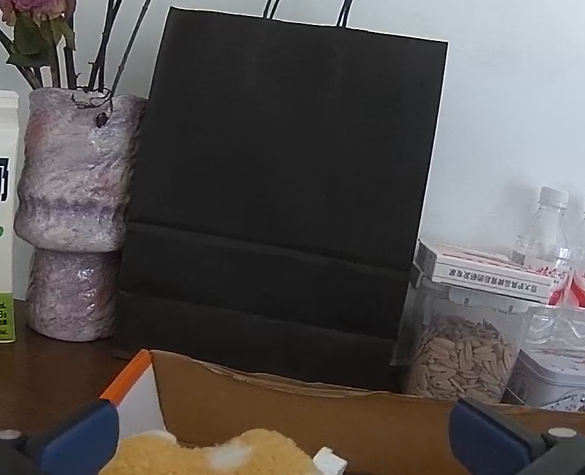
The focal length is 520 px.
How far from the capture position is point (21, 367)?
39.8 centimetres

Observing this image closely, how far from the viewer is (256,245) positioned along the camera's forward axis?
0.449 metres

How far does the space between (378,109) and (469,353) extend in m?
0.230

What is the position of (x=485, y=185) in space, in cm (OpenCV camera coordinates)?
(21.2, -6.0, 54.3)

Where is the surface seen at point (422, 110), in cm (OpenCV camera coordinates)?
(10.9, -10.8, 42.0)

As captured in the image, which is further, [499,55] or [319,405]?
[499,55]

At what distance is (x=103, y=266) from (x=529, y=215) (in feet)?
1.497

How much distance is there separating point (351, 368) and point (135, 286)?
210 mm

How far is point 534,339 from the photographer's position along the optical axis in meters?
0.504

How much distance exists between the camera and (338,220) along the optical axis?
17.35 inches

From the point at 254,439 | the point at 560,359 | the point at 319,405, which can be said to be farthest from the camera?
the point at 560,359

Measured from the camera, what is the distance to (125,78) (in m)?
0.526

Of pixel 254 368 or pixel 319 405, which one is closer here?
pixel 319 405

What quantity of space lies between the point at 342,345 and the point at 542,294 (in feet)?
0.586

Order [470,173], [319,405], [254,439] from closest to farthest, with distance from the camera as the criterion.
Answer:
[254,439] → [319,405] → [470,173]

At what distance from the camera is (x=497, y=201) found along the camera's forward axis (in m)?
0.545

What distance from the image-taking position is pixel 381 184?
433mm

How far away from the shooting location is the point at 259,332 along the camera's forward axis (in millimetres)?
455

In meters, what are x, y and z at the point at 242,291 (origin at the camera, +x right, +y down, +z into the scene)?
(-0.044, 0.047, 0.454)

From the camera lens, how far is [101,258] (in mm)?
474

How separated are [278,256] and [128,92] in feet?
0.839

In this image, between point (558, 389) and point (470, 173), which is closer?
point (558, 389)

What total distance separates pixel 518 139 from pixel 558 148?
0.053m
